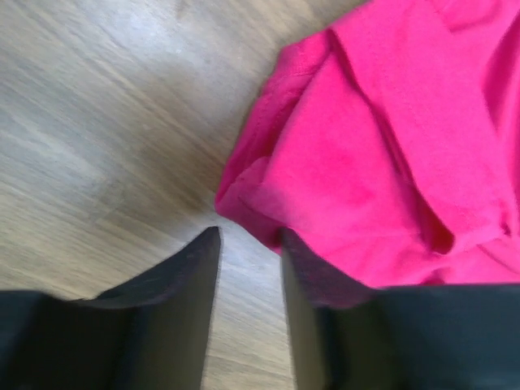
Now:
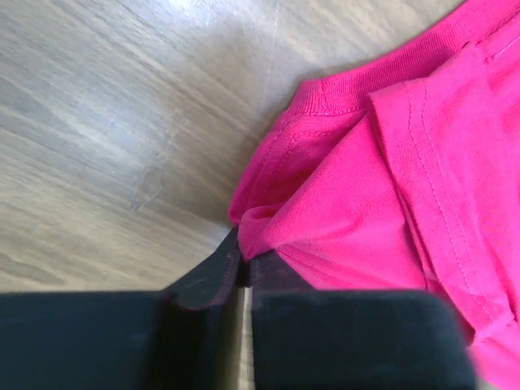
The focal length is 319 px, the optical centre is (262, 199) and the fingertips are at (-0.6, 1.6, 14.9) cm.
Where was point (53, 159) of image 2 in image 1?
[7, 166]
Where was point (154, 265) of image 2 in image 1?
[108, 280]
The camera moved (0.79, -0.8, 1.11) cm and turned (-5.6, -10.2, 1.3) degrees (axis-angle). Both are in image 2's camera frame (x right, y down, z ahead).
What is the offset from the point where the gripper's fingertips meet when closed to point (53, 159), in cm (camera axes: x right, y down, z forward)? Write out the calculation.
Same point in image 1: (7, 166)
Lens distortion: small
Corrected for the turn = (7, 166) rotated by (5.6, 10.2, -1.3) degrees = (86, 144)
Shift in x = 86 - 53 = 33 px
Pixels from centre = 86 - 262 = -176 px
Depth = (focal length × move right - pixels from centre × move ahead) / shift = (319 × 0.79 - (-176) × 1.11) / 33 = (252.01 - (-195.36)) / 33 = 447.37 / 33 = 13.6 cm
Right of the camera ≈ -9.1 cm
Down from the camera ≈ -1.7 cm
From the fingertips = (right, down, depth) - fingertips = (-9.1, -1.7, 13.6) - (-0.6, 1.6, 14.9) = (-8.5, -3.3, -1.3) cm
Would the fingertips close on that exact spot? no
